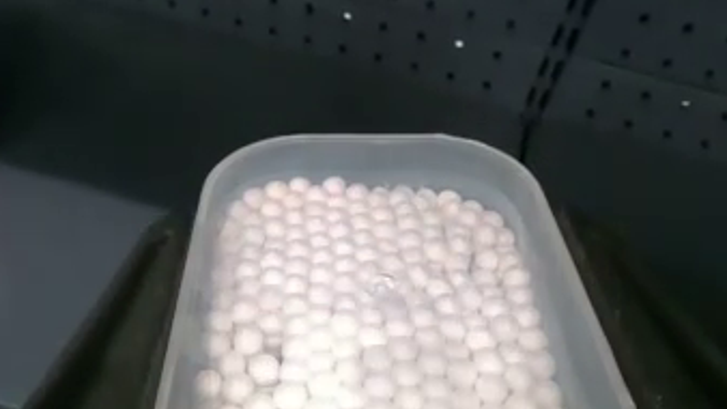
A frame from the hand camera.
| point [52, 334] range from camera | 337mm. |
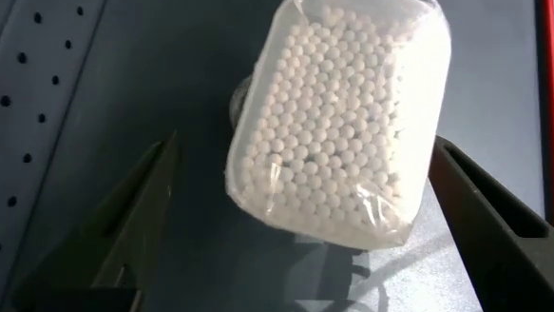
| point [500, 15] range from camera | 189mm. |
